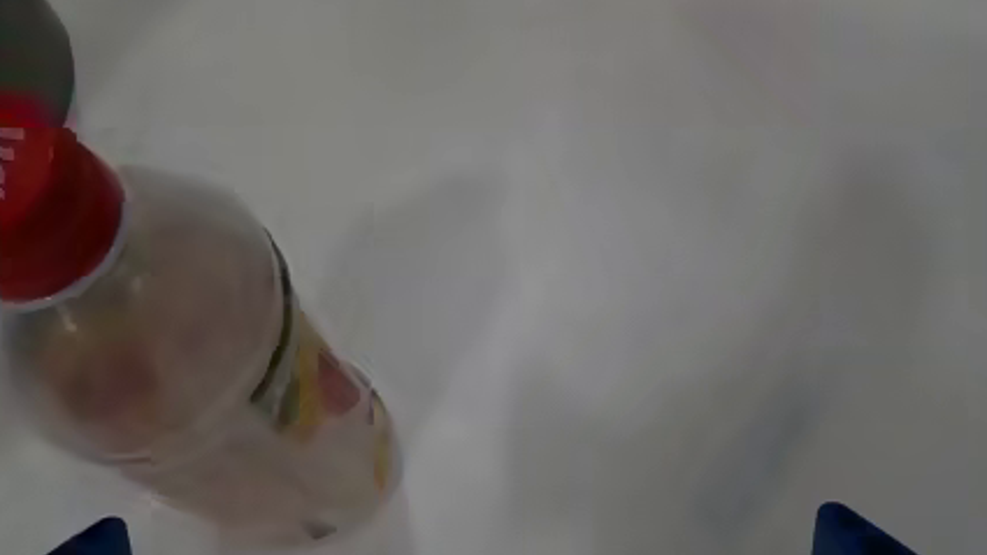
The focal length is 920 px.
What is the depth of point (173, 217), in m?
0.187
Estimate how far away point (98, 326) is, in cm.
17.4
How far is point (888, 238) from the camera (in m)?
0.348
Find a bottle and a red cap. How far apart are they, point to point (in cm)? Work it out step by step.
Bottle: at (177, 340), depth ~ 18.3 cm
Red cap: at (10, 200), depth ~ 14.5 cm
Difference in the image plane ~ 2.9 cm
Depth difference = 18.3 - 14.5 = 3.8 cm
Total distance = sqrt(difference in the image plane**2 + depth difference**2) = sqrt(2.9**2 + 3.8**2) = 4.8 cm
